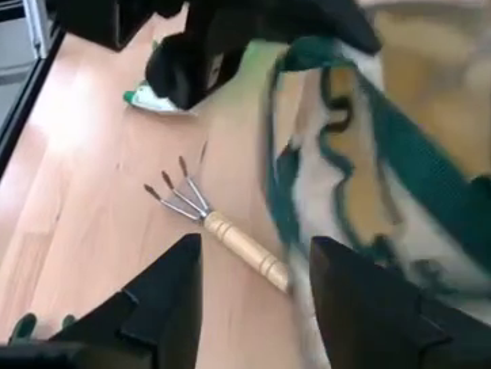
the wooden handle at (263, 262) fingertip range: 9 inches
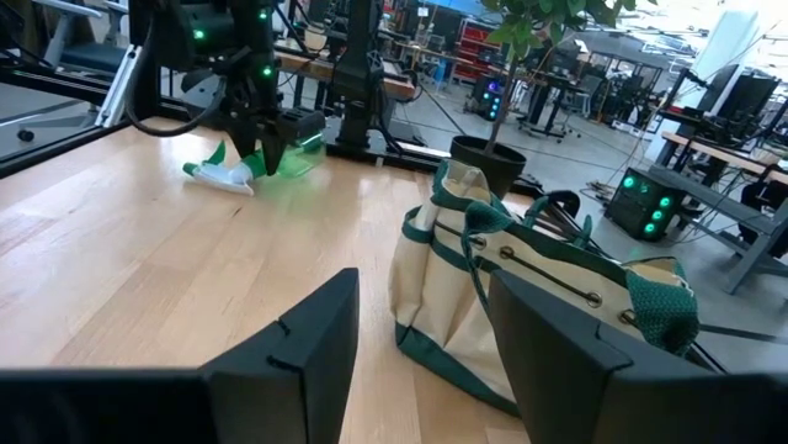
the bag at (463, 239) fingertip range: 6 inches
